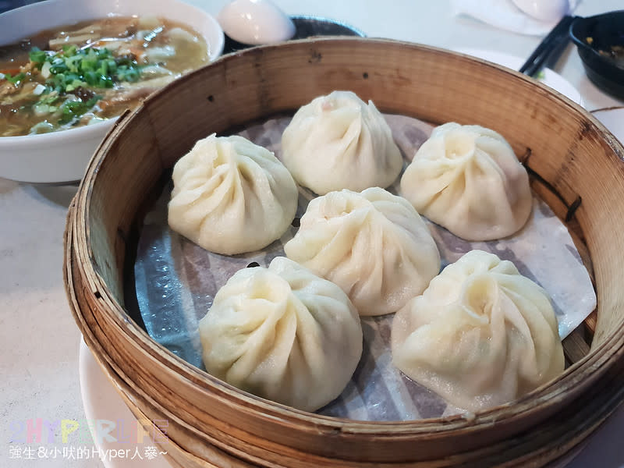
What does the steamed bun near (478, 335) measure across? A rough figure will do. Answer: 3 inches
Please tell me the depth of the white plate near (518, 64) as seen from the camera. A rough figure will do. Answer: 18 inches
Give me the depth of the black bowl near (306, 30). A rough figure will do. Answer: 19 inches
